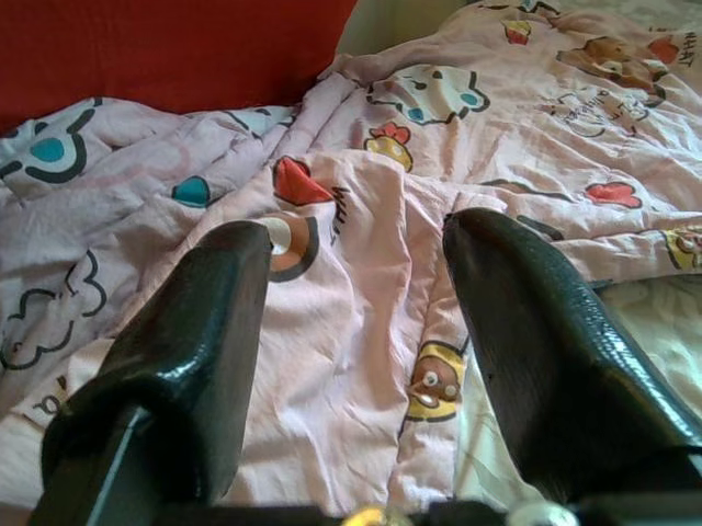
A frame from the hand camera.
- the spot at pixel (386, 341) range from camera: 0.356 meters
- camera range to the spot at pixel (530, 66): 0.747 meters
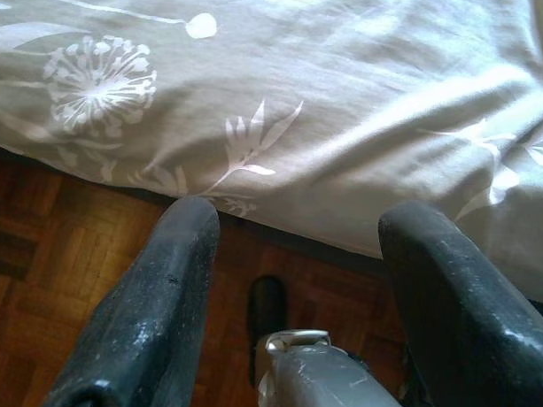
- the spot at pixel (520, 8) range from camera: 0.240 meters
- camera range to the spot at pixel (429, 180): 0.235 meters
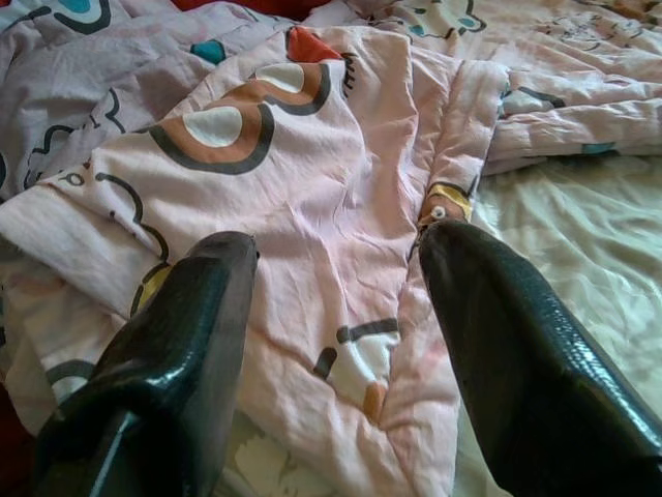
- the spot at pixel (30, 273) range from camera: 0.249 meters
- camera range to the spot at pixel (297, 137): 0.323 meters
